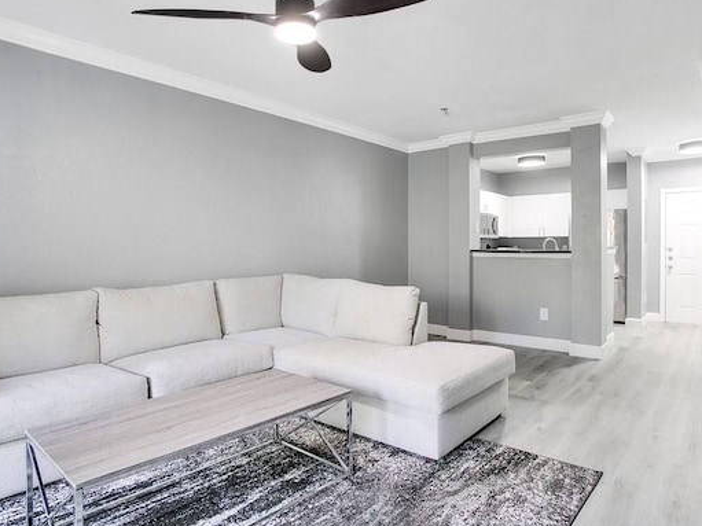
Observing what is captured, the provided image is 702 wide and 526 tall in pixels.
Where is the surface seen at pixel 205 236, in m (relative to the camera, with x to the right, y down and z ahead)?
(-1.24, -0.23, 3.91)

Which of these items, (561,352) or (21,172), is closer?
(21,172)

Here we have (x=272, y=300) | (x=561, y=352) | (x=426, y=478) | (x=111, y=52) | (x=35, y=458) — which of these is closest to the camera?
(x=35, y=458)

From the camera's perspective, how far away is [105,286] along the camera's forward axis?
3.32m

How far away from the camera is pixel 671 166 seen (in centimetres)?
695

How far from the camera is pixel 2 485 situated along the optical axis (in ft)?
7.05

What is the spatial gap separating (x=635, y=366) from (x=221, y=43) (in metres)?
4.71

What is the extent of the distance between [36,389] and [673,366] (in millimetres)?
5265

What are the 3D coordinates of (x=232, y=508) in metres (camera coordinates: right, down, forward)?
(-0.53, 1.11, 2.10)

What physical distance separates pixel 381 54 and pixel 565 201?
18.2ft

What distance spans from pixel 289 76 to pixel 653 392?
3946 mm

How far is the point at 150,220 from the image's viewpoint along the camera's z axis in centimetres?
356

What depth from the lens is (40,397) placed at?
2.25m

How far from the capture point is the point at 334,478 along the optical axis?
2343mm

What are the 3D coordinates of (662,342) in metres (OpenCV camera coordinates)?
(3.85, 0.98, 5.54)

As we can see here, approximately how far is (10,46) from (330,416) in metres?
3.10

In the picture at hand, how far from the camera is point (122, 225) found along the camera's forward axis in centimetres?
340

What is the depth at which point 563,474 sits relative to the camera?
2.37 m

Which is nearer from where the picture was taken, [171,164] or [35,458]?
[35,458]

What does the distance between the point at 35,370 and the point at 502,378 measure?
9.23ft

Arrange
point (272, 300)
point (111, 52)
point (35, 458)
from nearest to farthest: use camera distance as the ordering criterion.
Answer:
point (35, 458), point (111, 52), point (272, 300)

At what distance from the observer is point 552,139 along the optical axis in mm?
5048

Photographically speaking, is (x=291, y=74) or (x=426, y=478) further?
(x=291, y=74)
